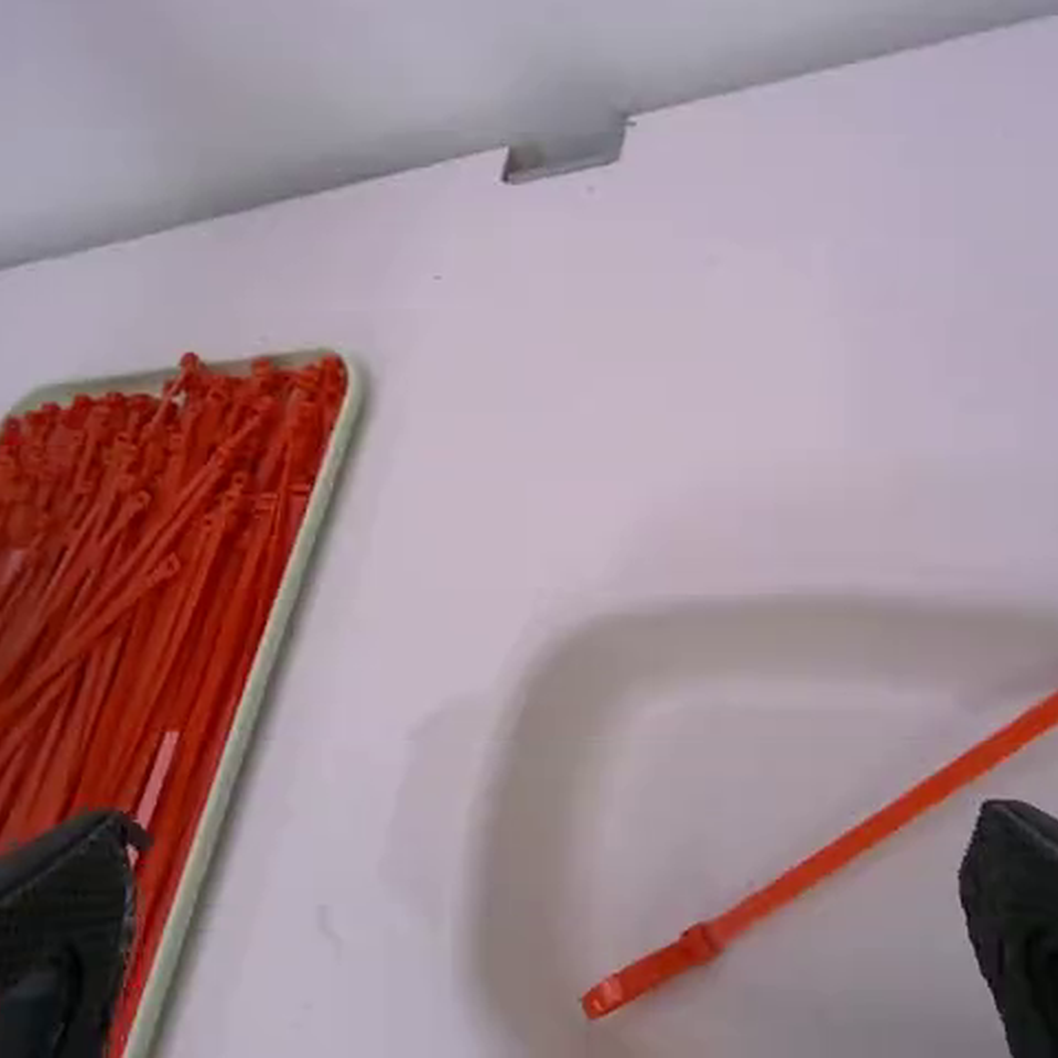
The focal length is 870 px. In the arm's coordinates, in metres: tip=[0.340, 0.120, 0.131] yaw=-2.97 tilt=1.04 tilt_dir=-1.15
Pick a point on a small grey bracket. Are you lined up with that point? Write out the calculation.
Small grey bracket: at (554, 155)
Where the gripper would land if it went straight down: (808, 966)
Error right in the picture ≈ -0.069 m
Error up in the picture ≈ 0.378 m
Picture right, in the arm's axes = (cos(yaw), sin(yaw)) = (cos(-2.97), sin(-2.97)) = (-0.985, -0.171)
Picture up, in the arm's axes = (-sin(yaw), cos(yaw)) = (0.171, -0.985)
Move = error right · picture right + error up · picture up = -0.069 · (-0.985, -0.171) + 0.378 · (0.171, -0.985) = (0.133, -0.361) m
Goal = tip + move = (0.340, 0.120) + (0.133, -0.361) = (0.473, -0.241) m
Distance to move = √(0.133² + (-0.361)²) = 0.385 m
Lined up (within 0.02 m)? 0.385 ≥ 0.02, so no
